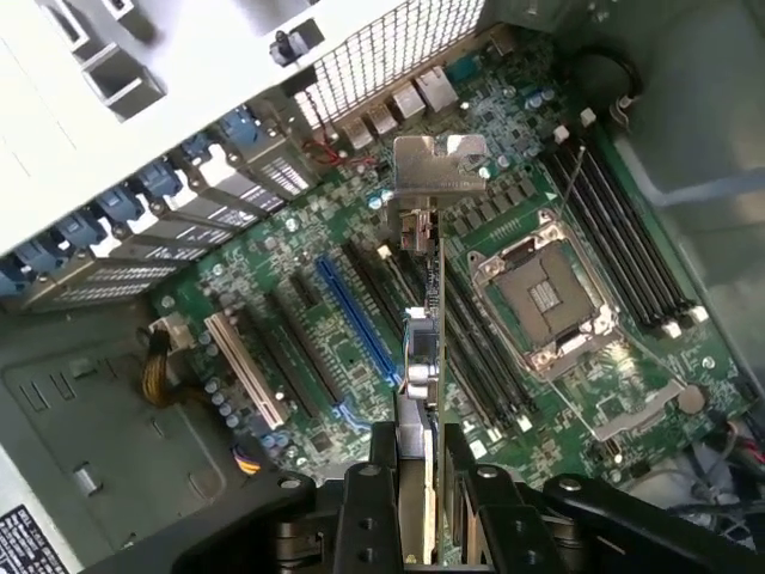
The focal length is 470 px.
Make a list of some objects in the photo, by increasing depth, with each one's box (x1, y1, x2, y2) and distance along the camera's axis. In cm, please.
- blue plastic clip: [218, 105, 259, 148]; 19.1 cm
- blue plastic clip: [135, 159, 183, 200]; 19.4 cm
- blue plastic clip: [96, 182, 145, 224]; 19.4 cm
- blue plastic clip: [13, 233, 68, 274]; 19.5 cm
- blue plastic clip: [55, 209, 106, 249]; 19.6 cm
- blue plastic clip: [179, 133, 212, 165]; 19.8 cm
- black cable: [570, 44, 644, 99]; 26.1 cm
- white pci slot: [204, 312, 288, 429]; 30.7 cm
- black ram slot: [588, 142, 692, 311]; 30.8 cm
- blue pcie slot: [316, 256, 398, 383]; 31.0 cm
- black ram slot: [582, 153, 674, 317]; 31.0 cm
- black ram slot: [239, 309, 320, 419]; 31.1 cm
- black ram slot: [265, 293, 343, 405]; 31.2 cm
- black ram slot: [342, 243, 404, 340]; 31.2 cm
- black ram slot: [544, 152, 657, 325]; 31.3 cm
- black ram slot: [445, 263, 537, 413]; 31.4 cm
- cpu socket: [469, 210, 619, 380]; 31.5 cm
- black ram slot: [386, 254, 512, 429]; 31.5 cm
- green motherboard: [153, 37, 747, 486]; 31.9 cm

